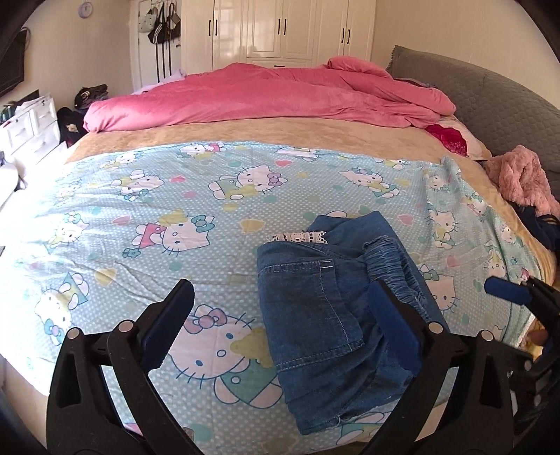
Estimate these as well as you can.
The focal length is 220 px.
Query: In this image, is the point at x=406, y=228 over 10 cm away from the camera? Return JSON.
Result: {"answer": true}
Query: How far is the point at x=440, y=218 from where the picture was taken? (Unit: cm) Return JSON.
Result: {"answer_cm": 33.9}
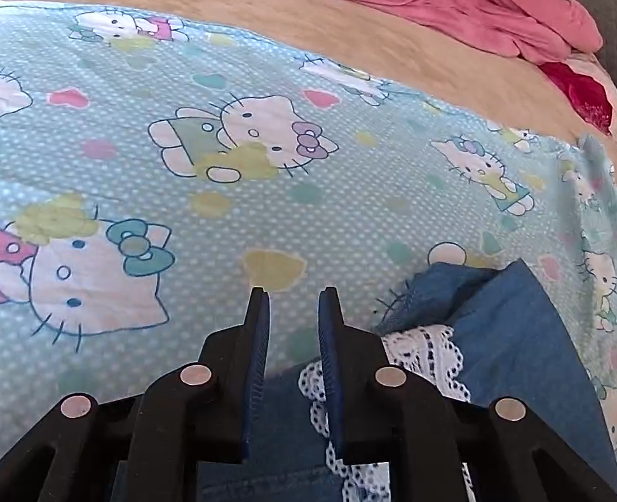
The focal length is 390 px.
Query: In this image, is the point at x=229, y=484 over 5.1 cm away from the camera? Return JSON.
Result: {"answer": true}
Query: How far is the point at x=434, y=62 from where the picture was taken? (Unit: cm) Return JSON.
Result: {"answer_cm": 53.5}
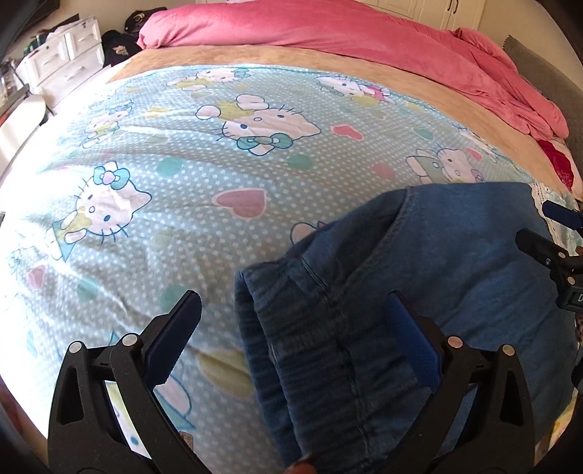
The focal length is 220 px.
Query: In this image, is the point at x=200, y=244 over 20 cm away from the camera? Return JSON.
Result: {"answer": false}
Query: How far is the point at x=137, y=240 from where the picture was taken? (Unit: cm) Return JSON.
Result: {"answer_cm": 13.5}
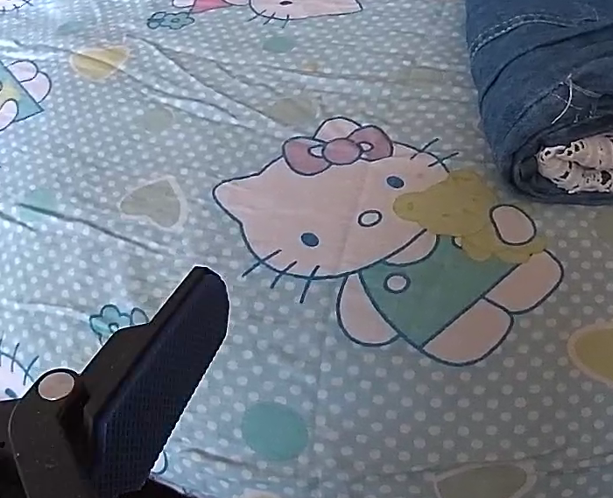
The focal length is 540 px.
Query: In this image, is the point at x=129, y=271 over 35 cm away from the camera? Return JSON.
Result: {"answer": false}
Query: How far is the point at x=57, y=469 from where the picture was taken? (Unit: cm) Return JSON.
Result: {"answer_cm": 6.5}
